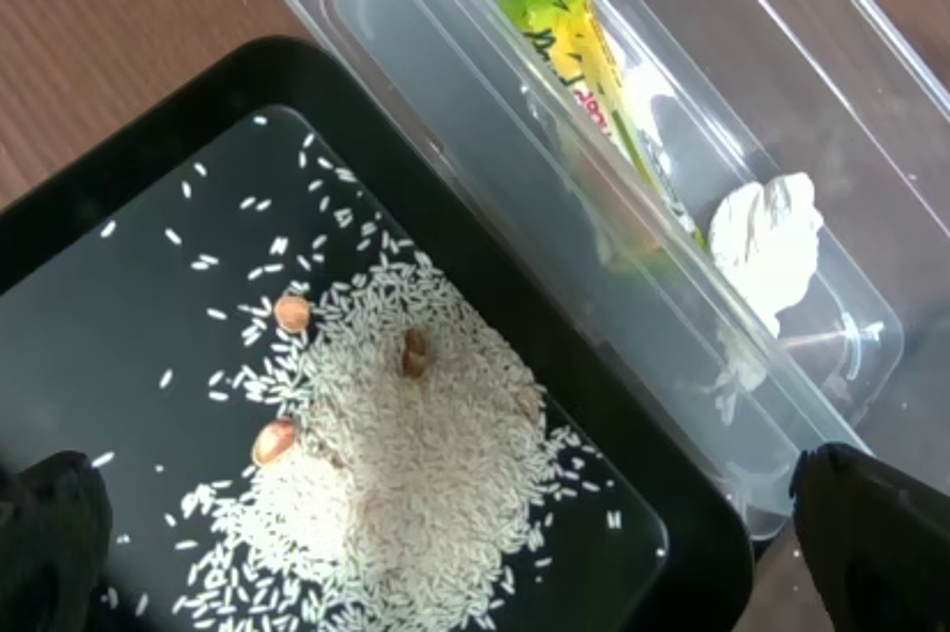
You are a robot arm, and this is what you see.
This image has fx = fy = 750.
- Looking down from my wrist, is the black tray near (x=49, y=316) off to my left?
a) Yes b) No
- a
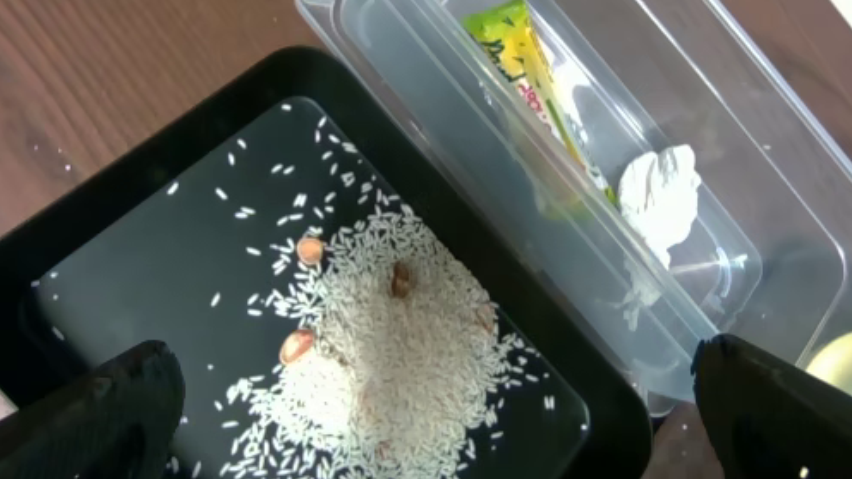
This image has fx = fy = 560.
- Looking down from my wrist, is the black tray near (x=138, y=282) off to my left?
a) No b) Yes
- b
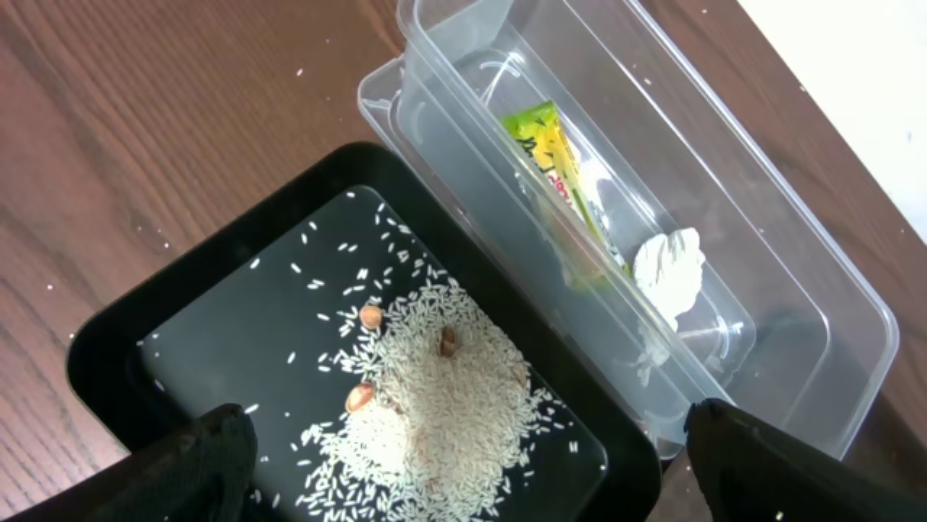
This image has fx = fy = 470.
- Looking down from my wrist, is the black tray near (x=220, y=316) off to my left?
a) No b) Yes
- b
